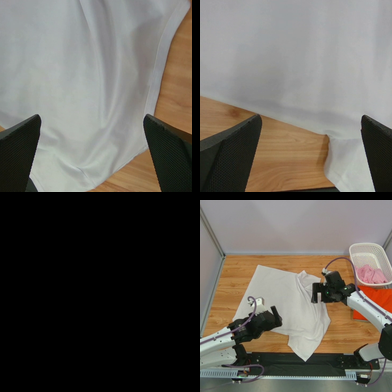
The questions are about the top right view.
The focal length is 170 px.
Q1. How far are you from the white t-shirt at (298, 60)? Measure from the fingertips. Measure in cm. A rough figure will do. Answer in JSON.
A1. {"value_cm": 14}

